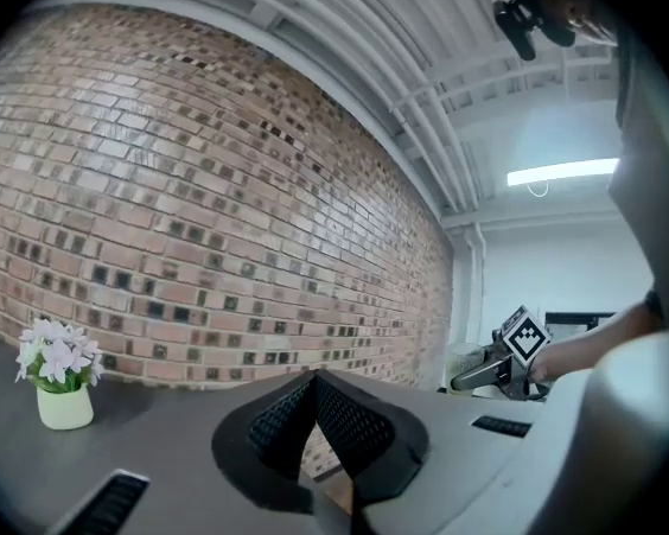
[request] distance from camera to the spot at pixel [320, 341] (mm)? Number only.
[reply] 764
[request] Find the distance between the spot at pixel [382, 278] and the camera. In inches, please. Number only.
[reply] 44.9
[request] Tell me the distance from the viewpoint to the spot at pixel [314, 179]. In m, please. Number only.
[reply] 0.798
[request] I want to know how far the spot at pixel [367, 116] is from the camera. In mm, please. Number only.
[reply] 1192
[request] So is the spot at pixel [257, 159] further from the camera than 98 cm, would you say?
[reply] nope
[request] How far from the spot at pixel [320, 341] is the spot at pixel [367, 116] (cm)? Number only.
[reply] 161.9
